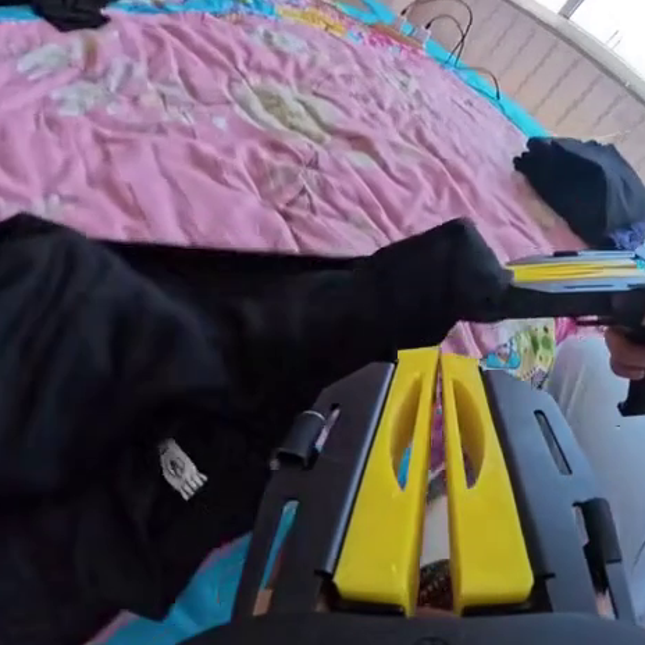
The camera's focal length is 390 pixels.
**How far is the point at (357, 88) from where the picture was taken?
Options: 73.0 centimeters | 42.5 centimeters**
73.0 centimeters

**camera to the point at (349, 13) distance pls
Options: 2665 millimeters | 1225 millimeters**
1225 millimeters

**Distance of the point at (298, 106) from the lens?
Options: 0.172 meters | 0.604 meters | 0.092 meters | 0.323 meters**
0.604 meters

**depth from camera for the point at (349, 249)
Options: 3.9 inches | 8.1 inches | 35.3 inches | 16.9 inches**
16.9 inches

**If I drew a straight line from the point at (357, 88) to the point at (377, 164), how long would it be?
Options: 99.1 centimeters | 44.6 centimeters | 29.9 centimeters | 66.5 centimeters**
29.9 centimeters

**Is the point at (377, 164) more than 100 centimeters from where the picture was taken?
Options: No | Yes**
No

